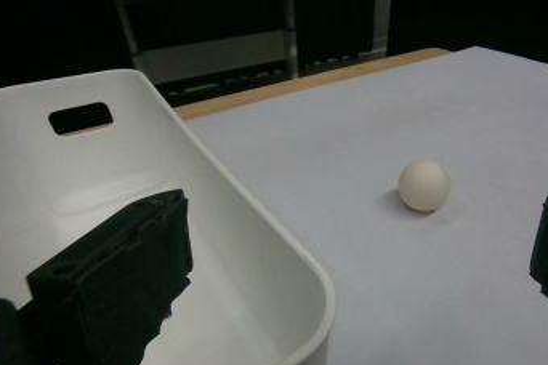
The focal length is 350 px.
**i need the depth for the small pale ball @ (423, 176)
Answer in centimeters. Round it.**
26

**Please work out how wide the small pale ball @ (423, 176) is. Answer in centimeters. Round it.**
4

